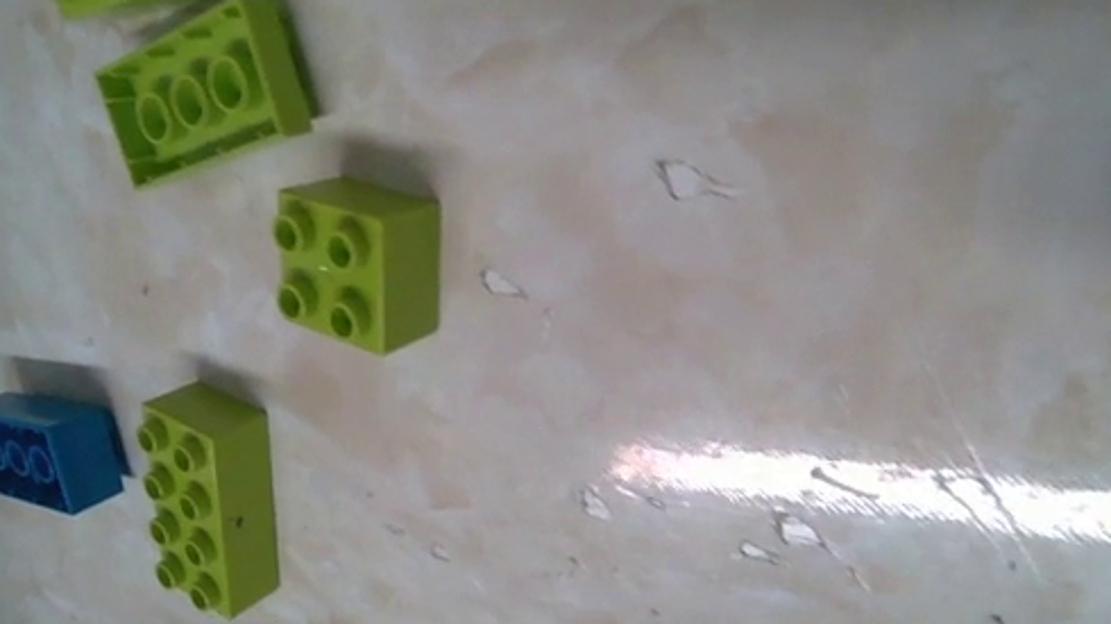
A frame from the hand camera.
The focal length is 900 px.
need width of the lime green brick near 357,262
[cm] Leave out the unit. 3.6
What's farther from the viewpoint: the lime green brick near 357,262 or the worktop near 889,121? lime green brick
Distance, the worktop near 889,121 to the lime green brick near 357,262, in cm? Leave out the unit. 10.8
